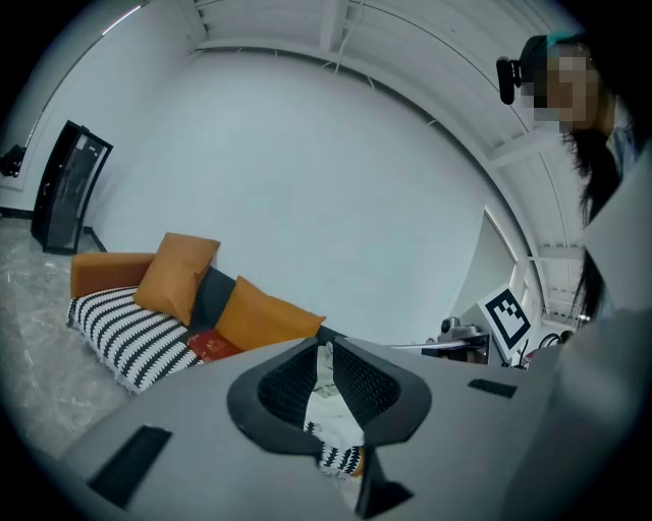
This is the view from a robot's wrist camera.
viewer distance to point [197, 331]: 637 mm
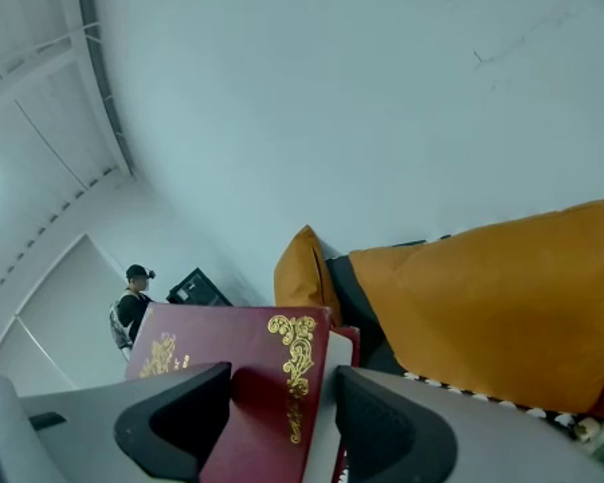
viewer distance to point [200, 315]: 106 mm
